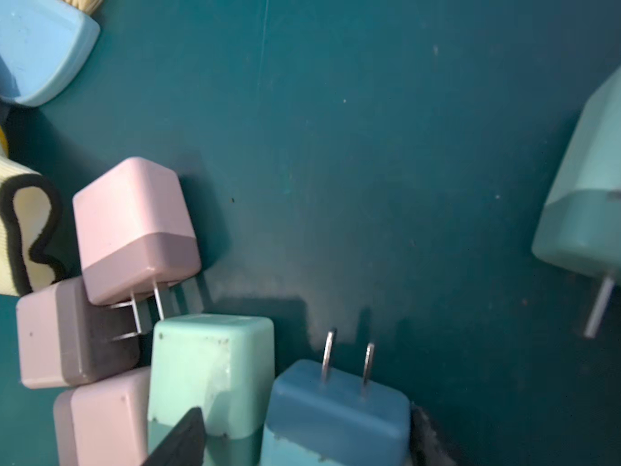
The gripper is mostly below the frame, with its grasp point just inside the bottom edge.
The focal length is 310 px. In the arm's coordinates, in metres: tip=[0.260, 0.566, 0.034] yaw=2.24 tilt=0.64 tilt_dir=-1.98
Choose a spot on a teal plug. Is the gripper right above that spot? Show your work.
Teal plug: at (331, 452)
Going straight down, the gripper lands at: (315, 435)
Offset right in the picture ≈ 0.008 m
Offset up in the picture ≈ 0.001 m
Picture right, in the arm's axes = (cos(yaw), sin(yaw)) = (cos(2.24), sin(2.24)) = (-0.620, 0.784)
Picture up, in the arm's axes = (-sin(yaw), cos(yaw)) = (-0.784, -0.620)
Move = offset right · picture right + offset up · picture up = 0.008 · (-0.620, 0.784) + 0.001 · (-0.784, -0.620) = (-0.006, 0.006) m
Target = tip + move = (0.260, 0.566) + (-0.006, 0.006) = (0.254, 0.572) m
Distance to move = √((-0.006)² + 0.006²) = 0.008 m
Lined up (within 0.02 m)? 0.008 < 0.02, so yes
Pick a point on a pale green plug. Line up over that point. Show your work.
Pale green plug: at (210, 372)
Going straight down, the gripper lands at: (315, 435)
Offset right in the picture ≈ -0.033 m
Offset up in the picture ≈ 0.016 m
Picture right, in the arm's axes = (cos(yaw), sin(yaw)) = (cos(2.24), sin(2.24)) = (-0.620, 0.784)
Picture up, in the arm's axes = (-sin(yaw), cos(yaw)) = (-0.784, -0.620)
Move = offset right · picture right + offset up · picture up = -0.033 · (-0.620, 0.784) + 0.016 · (-0.784, -0.620) = (0.008, -0.036) m
Target = tip + move = (0.260, 0.566) + (0.008, -0.036) = (0.268, 0.530) m
Distance to move = √(0.008² + (-0.036)²) = 0.037 m
Lined up already (within 0.02 m)? 0.037 ≥ 0.02, so no
